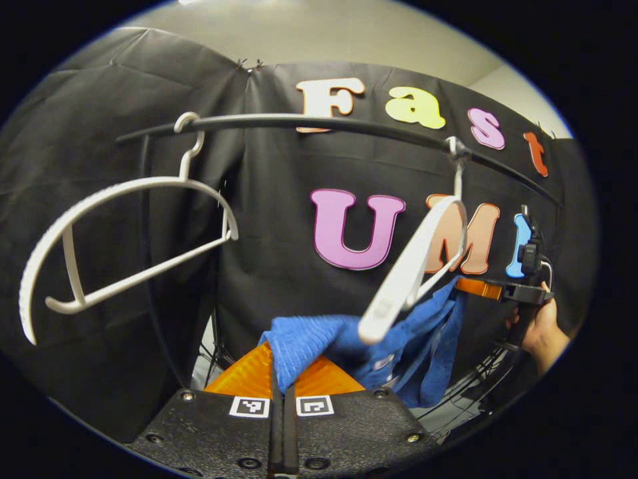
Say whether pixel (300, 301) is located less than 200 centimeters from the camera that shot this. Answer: Yes
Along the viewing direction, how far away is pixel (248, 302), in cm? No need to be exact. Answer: Approximately 76 centimeters.
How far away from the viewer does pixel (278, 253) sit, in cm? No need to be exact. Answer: It's 74 centimeters away.
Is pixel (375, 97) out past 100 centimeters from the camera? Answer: No
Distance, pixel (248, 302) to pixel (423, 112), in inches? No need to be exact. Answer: Close to 43 inches.
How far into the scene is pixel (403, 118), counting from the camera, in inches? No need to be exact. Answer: Around 25 inches.
